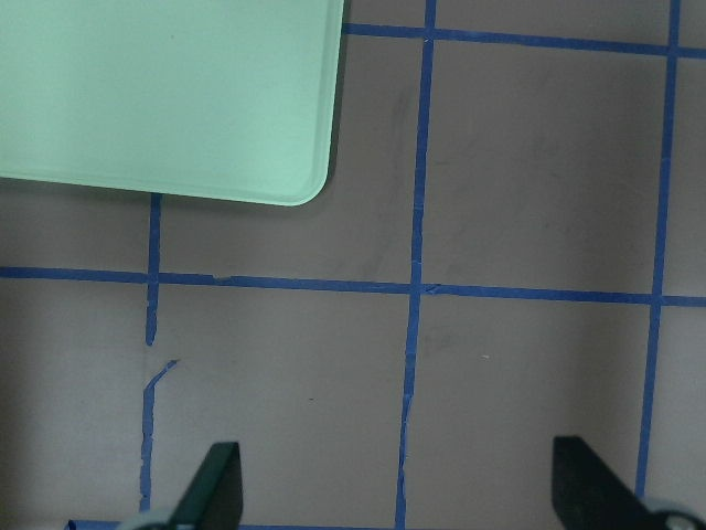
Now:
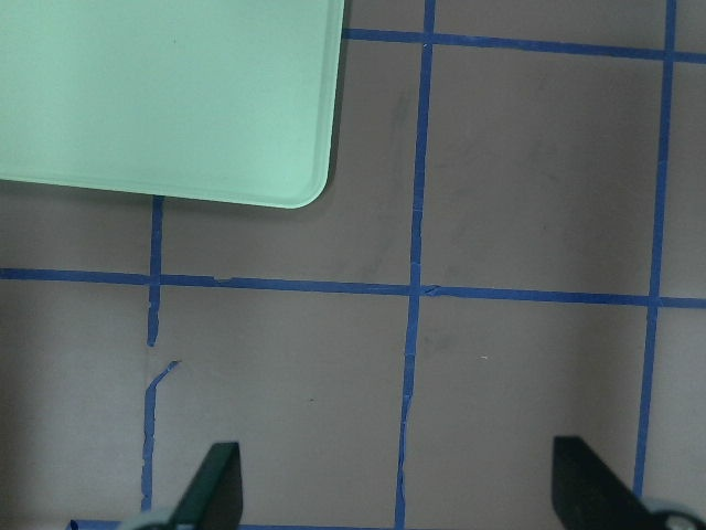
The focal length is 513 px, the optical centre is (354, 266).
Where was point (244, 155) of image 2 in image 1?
[243, 152]
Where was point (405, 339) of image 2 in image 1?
[406, 338]
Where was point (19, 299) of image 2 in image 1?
[16, 298]
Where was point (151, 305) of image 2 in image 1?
[149, 304]
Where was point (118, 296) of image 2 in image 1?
[116, 295]
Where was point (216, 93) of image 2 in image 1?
[215, 89]
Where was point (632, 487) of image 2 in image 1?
[634, 488]
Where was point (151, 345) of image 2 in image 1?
[150, 344]
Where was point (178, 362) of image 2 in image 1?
[176, 361]
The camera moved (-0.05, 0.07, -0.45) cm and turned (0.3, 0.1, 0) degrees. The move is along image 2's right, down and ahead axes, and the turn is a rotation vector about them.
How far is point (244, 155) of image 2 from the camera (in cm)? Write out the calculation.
Match in image 1: (243, 152)
Lens distortion: small
Corrected for the turn = (243, 152) rotated by (-0.3, -0.1, 0) degrees = (242, 155)
Shift in x = 242 − 244 = -2 px, too small to triangulate
Estimated depth ≈ 47.6 cm
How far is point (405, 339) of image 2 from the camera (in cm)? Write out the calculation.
Match in image 1: (406, 338)
Lens distortion: small
Corrected for the turn = (406, 338) rotated by (-0.3, -0.1, 0) degrees = (405, 341)
Shift in y = 341 − 339 = 2 px, too small to triangulate
Estimated depth ≈ 48.9 cm
